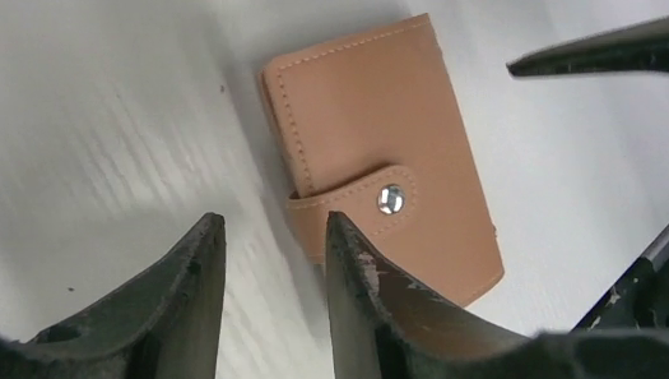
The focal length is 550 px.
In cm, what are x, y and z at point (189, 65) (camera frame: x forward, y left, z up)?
(16.6, 4.5, 3.8)

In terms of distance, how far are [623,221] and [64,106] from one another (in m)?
0.271

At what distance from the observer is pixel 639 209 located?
30.5 centimetres

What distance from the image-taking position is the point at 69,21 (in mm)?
146

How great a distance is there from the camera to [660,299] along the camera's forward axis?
30.1 centimetres

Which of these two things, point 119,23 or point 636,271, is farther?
point 636,271

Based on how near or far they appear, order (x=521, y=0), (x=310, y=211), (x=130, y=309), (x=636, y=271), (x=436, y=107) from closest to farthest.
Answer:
(x=130, y=309), (x=310, y=211), (x=436, y=107), (x=521, y=0), (x=636, y=271)

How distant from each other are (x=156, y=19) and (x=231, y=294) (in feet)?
0.291

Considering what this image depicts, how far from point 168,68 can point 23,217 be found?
0.060 m

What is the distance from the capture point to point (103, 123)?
0.152m

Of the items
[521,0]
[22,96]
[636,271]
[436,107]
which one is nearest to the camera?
[22,96]

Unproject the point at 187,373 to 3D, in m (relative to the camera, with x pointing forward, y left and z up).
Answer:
(0.087, 0.023, -0.029)

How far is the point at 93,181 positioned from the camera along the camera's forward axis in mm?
151

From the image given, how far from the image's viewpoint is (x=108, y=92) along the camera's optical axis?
0.153 meters

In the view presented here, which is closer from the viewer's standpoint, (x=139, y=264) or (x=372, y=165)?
(x=139, y=264)

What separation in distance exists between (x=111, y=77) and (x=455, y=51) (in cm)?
13.9

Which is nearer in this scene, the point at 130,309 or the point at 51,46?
the point at 130,309

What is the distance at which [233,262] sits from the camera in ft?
0.578

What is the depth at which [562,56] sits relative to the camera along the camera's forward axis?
16.0 centimetres

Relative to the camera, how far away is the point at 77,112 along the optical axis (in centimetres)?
14.8

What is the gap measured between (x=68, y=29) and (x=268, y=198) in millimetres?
80

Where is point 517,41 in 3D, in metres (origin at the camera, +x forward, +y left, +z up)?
(0.250, -0.081, 0.066)

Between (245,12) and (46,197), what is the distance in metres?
0.084
